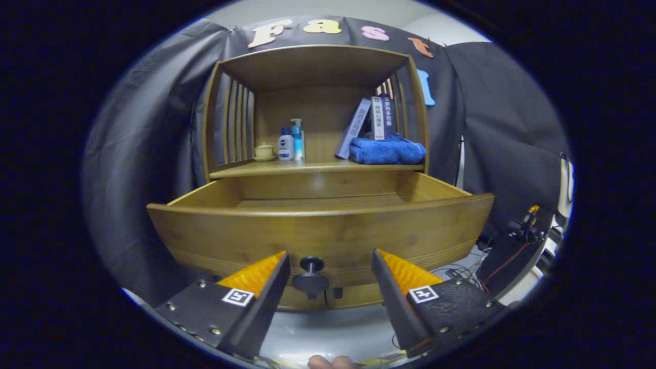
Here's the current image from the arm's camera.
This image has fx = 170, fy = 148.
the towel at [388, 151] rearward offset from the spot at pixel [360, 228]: 0.213 meters.
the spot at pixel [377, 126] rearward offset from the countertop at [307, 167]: 0.160 meters.
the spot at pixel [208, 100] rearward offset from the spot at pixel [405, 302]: 0.223 meters.
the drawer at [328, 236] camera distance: 0.143 meters.
